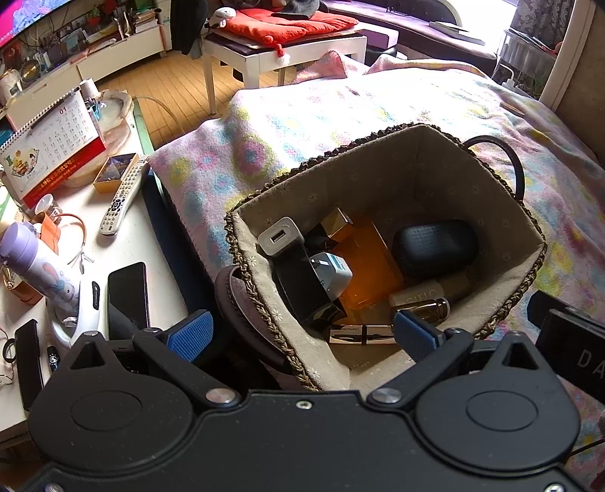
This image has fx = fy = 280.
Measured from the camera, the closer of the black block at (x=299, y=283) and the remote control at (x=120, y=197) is the black block.
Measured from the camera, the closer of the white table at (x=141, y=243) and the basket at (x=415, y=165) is the basket.
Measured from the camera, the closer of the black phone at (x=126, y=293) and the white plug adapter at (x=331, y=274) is the white plug adapter.
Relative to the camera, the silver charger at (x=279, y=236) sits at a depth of 22.2 centimetres.
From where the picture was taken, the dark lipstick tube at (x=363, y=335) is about 22.7 centimetres away.
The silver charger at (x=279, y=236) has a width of 2.2 centimetres.
